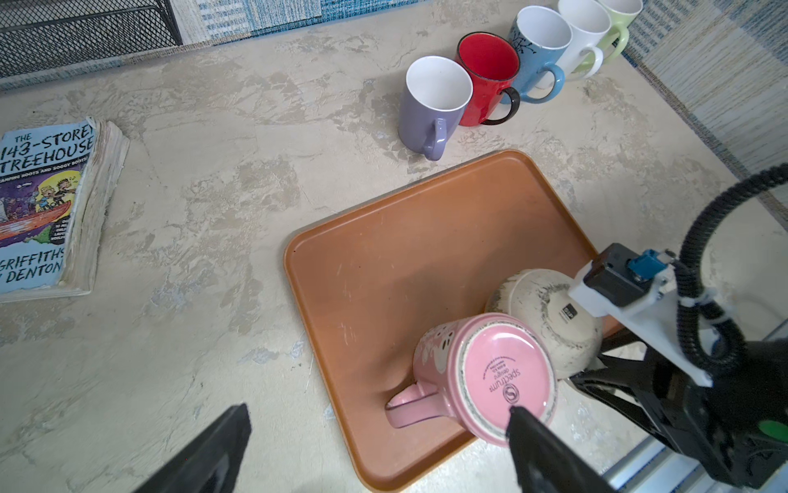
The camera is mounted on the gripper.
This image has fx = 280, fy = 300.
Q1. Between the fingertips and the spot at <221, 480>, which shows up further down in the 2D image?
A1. The spot at <221, 480>.

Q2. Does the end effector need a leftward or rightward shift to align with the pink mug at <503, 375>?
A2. Right.

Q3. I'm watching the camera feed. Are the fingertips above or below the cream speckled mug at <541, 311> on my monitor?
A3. Below.

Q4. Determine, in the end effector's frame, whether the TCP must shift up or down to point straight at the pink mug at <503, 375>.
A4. Down.

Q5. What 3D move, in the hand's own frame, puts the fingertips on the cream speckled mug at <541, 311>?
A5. Right: 0.155 m, down: 0.085 m, forward: 0.138 m.

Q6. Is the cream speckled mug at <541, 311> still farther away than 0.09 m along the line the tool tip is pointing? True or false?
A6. True.

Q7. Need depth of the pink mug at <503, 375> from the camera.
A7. 0.205 m.

